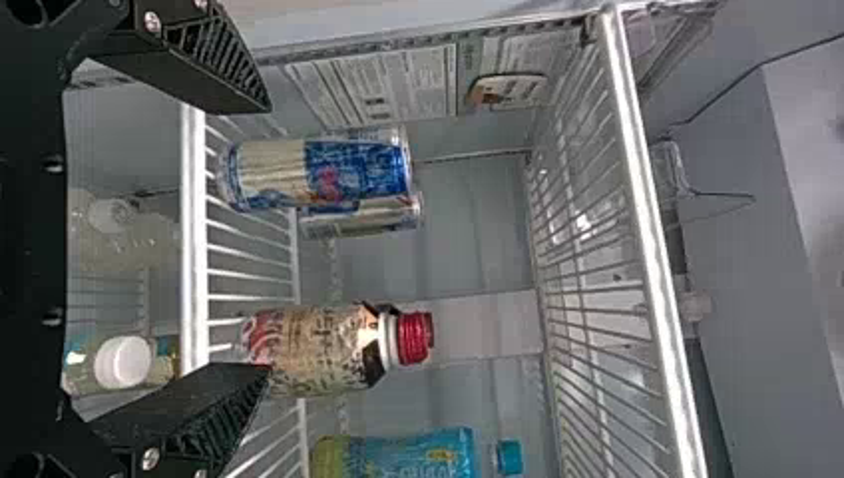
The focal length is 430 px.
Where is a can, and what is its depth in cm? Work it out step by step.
Location: (333, 170)
Opposite edges: (217, 181), (409, 160)
Size in pixels = √((409 − 217)² + (181 − 160)²) = 193 px
Actual size ≈ 13.5 cm
Depth = focal length × actual size / size in pixels = 430 × 13.5 / 193 = 30.1 cm
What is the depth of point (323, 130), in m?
0.469
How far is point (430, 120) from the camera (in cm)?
47.5
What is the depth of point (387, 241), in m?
0.617
